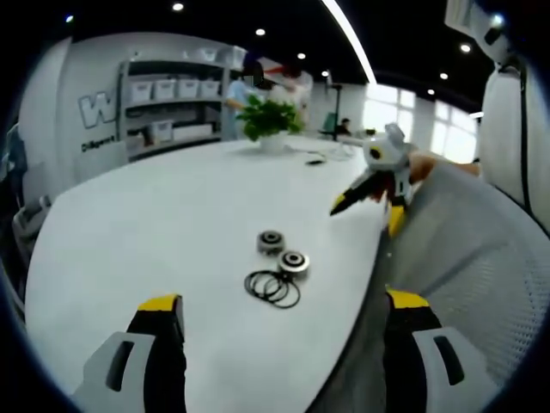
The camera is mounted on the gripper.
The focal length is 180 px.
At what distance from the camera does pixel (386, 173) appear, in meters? About 0.295 m from the camera.
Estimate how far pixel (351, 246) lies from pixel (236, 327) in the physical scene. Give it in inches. They're about 8.7 in apart.
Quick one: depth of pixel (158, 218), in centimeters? Close to 32.3 cm.
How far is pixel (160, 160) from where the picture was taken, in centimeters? Approximately 79.5 cm.
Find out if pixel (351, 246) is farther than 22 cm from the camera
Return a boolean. True
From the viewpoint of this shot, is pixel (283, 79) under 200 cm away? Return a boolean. False
